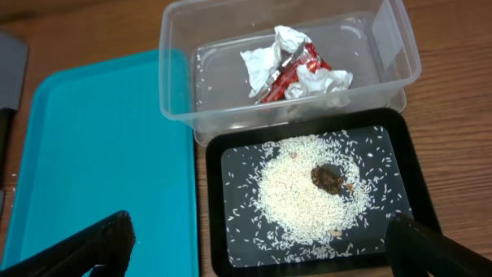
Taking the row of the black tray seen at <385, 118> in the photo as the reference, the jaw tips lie below it.
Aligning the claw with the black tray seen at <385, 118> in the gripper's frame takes 6.9 inches to the right and 2.6 inches down.
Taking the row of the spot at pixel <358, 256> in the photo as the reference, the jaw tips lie above it.
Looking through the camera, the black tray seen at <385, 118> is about 14.4 inches away.
